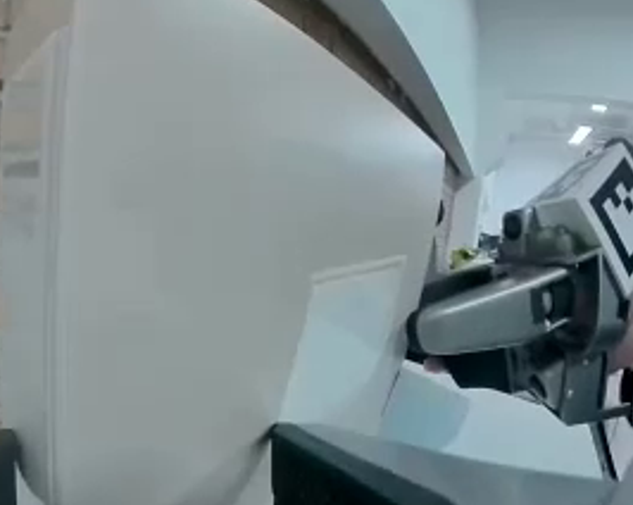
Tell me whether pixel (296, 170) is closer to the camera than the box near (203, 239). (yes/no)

No

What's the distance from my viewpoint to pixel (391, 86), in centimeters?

118.6 cm

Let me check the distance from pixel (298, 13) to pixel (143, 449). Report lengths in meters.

0.768 m

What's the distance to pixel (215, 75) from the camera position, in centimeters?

6.0 cm

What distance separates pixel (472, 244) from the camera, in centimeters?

304.8 cm

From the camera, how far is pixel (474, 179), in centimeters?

303.5 cm

